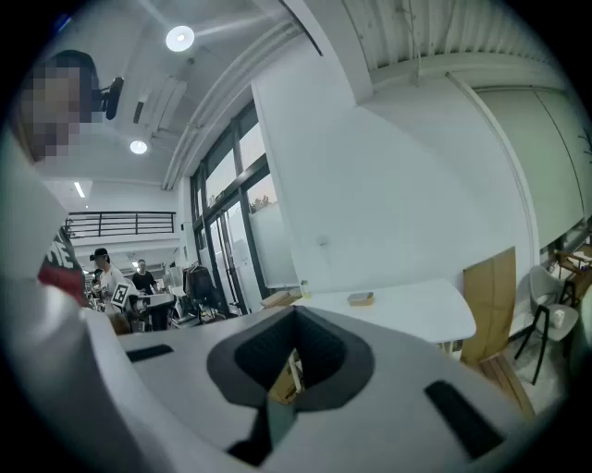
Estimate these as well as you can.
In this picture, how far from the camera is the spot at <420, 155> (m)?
0.802 m or so.

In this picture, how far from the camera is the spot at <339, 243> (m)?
1.205 m or so.

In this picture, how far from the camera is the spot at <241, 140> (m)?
2.473 m or so.

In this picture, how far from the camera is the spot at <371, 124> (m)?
0.963 m or so.

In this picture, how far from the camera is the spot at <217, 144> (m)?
3.053 m or so.

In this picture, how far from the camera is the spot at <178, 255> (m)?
4.159 m or so.

